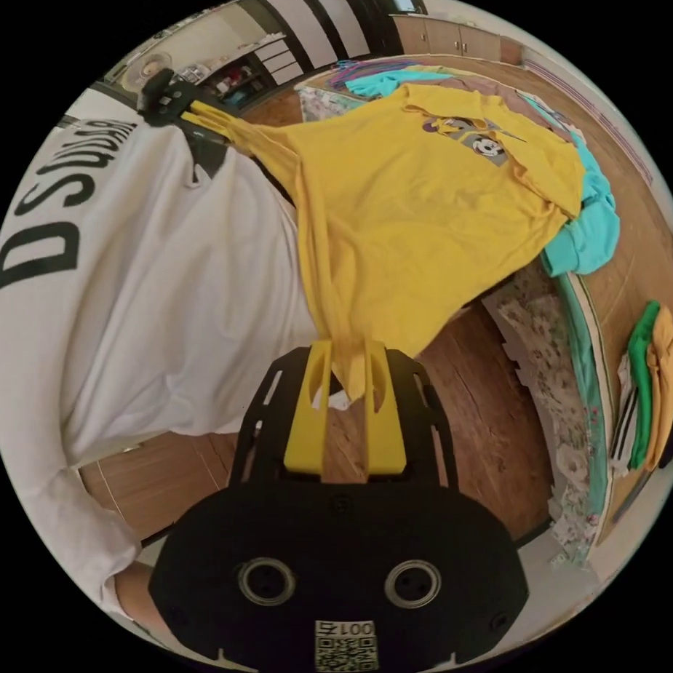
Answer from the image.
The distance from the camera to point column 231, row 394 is 16 centimetres.
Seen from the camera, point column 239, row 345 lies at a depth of 15 centimetres.
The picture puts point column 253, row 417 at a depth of 7 centimetres.
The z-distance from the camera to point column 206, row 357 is 14 centimetres.
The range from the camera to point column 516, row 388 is 58 centimetres.
